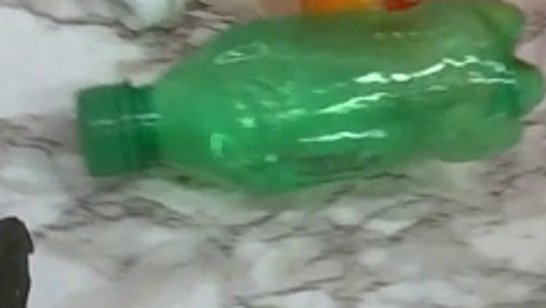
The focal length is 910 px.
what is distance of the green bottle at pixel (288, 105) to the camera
291 millimetres
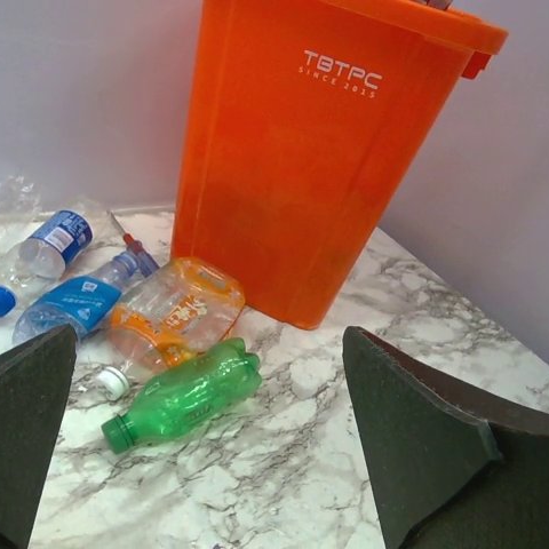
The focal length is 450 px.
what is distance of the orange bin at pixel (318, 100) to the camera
432 millimetres
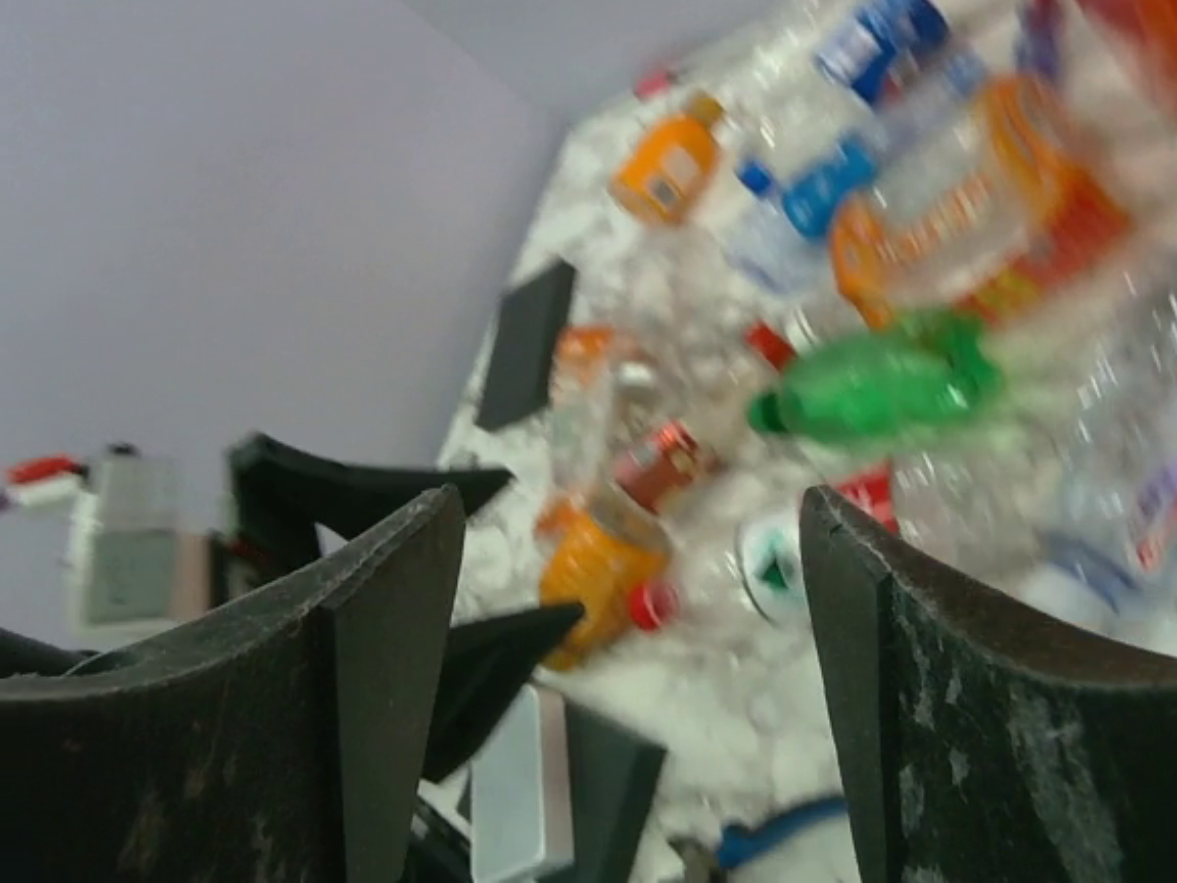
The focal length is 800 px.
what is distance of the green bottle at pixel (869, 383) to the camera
412 millimetres
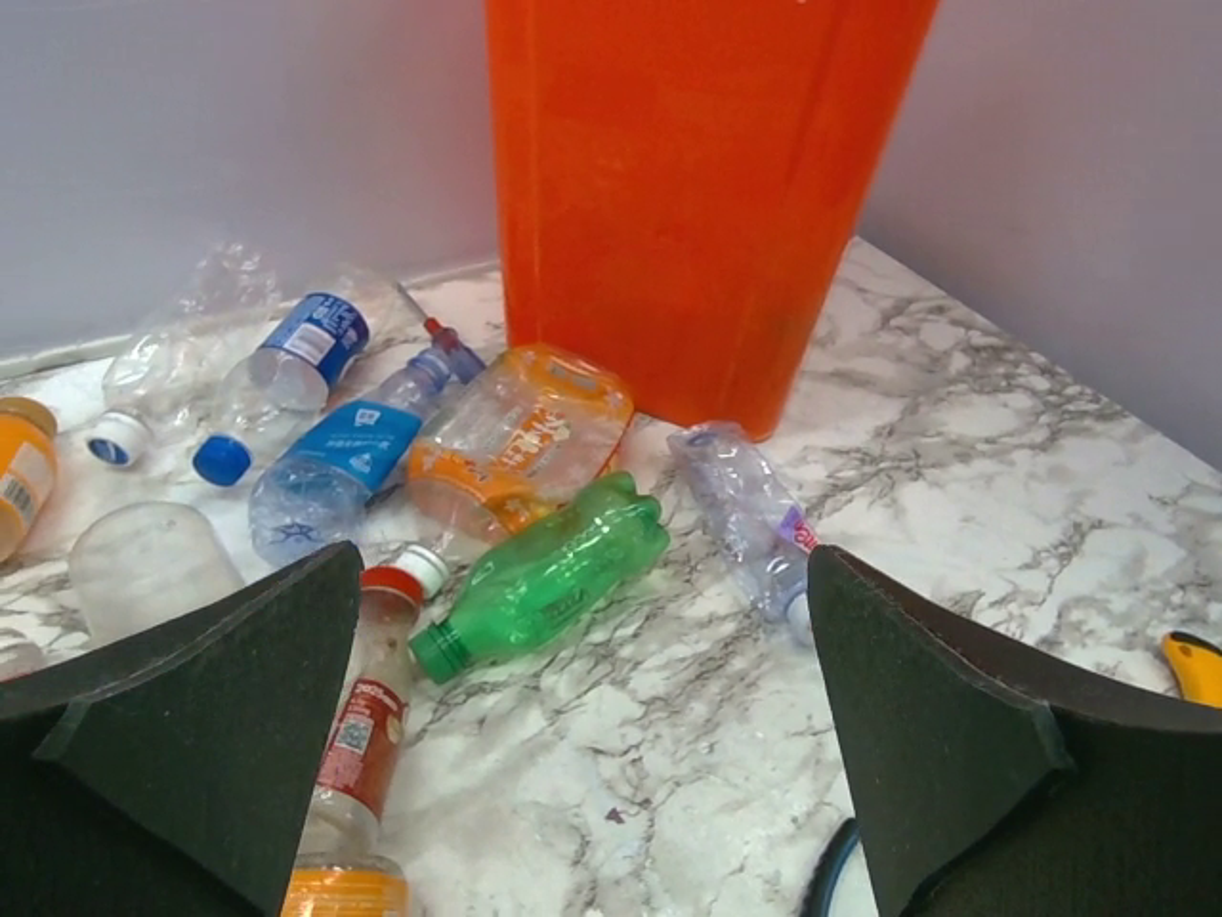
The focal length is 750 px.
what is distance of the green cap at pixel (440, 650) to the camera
397 millimetres
